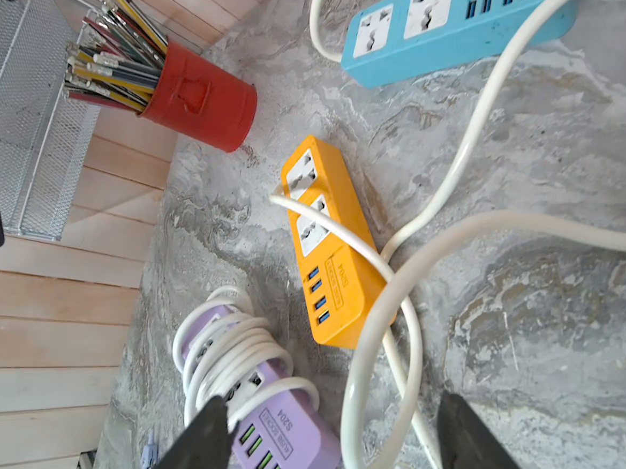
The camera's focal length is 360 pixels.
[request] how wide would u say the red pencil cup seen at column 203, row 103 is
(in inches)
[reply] ~4.4 inches
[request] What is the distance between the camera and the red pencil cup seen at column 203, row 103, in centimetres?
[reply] ~41.4 centimetres
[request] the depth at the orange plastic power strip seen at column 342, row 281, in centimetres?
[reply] ~22.8 centimetres
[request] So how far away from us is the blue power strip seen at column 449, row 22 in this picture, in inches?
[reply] ~8.7 inches
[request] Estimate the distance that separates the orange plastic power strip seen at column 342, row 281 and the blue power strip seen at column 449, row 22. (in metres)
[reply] ~0.164 metres
